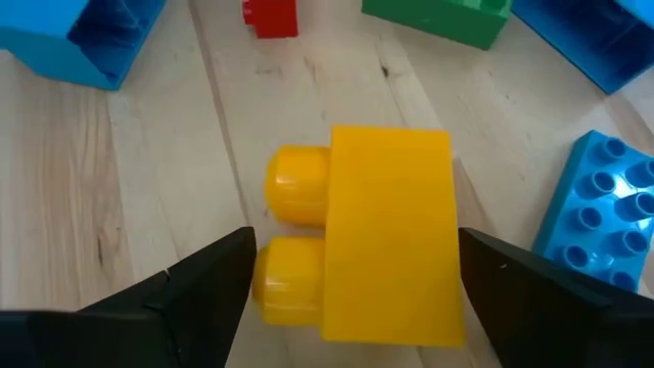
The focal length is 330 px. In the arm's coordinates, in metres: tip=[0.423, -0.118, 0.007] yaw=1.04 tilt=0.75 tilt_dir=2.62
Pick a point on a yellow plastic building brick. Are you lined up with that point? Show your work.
Yellow plastic building brick: at (383, 237)
Going straight down, the gripper lands at: (359, 244)
Error right in the picture ≈ 0.006 m
Error up in the picture ≈ -0.001 m
Picture right, in the arm's axes = (cos(yaw), sin(yaw)) = (cos(1.04), sin(1.04)) = (0.506, 0.862)
Picture up, in the arm's axes = (-sin(yaw), cos(yaw)) = (-0.862, 0.506)
Move = error right · picture right + error up · picture up = 0.006 · (0.506, 0.862) + (-0.001) · (-0.862, 0.506) = (0.004, 0.005) m
New position = tip + move = (0.423, -0.118) + (0.004, 0.005) = (0.427, -0.113) m
Length of the move = √(0.004² + 0.005²) = 0.006 m
Lined up (within 0.02 m)? 0.006 < 0.02, so yes
